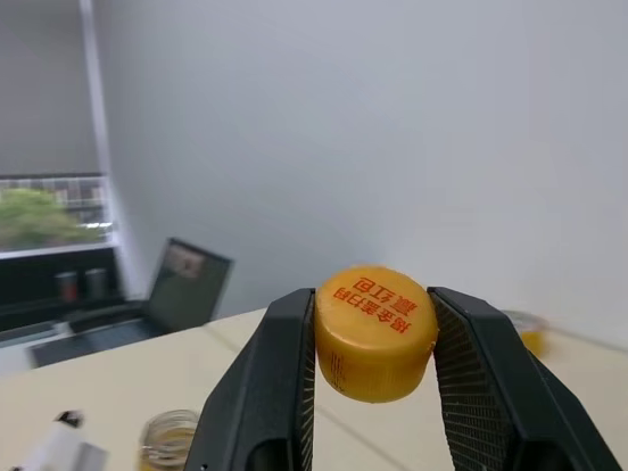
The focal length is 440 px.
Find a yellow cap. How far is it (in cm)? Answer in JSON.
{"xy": [374, 315], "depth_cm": 8.8}
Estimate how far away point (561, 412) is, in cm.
6.2
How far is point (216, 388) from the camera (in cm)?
6.9
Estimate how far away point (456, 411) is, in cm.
8.3
